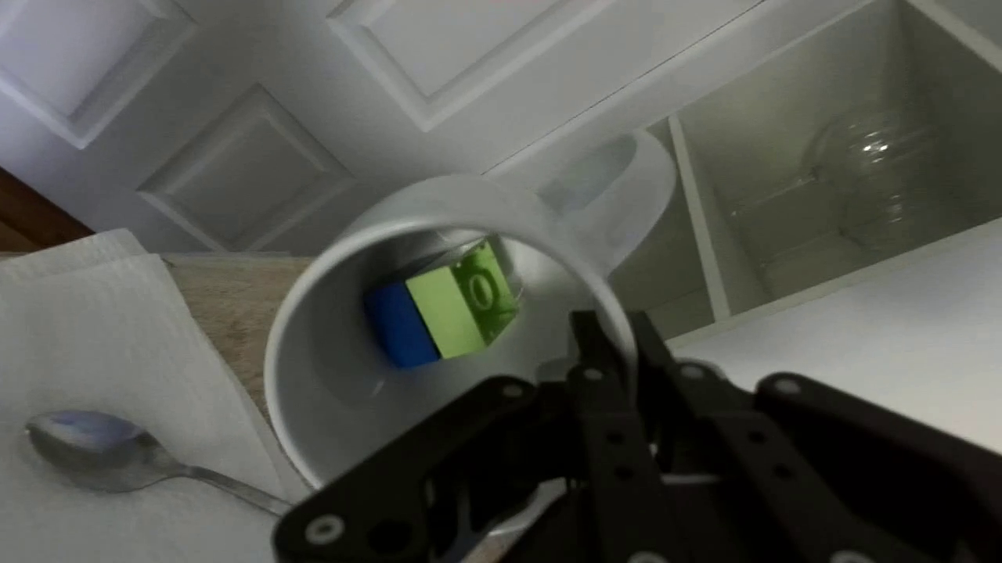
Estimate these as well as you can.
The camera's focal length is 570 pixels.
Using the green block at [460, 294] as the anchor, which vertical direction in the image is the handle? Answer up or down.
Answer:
down
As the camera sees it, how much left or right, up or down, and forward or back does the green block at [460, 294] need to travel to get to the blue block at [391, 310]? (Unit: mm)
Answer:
left: 25; down: 6; forward: 7
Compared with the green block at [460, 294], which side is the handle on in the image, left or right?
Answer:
left
